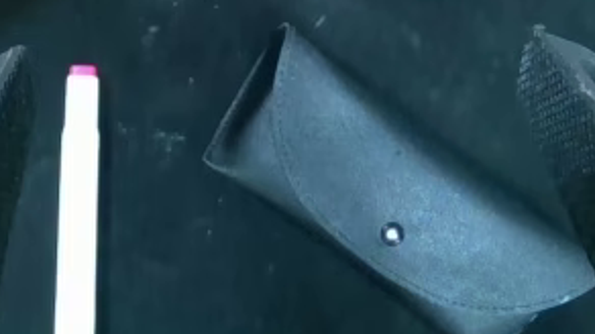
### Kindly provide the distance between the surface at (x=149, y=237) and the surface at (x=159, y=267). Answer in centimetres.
I get 1.4 centimetres.

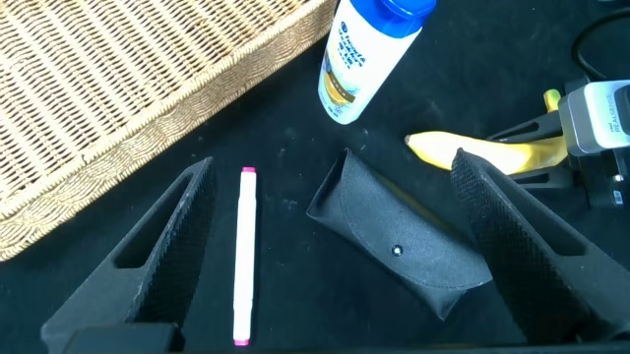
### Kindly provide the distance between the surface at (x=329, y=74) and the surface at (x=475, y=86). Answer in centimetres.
I get 18.6 centimetres.

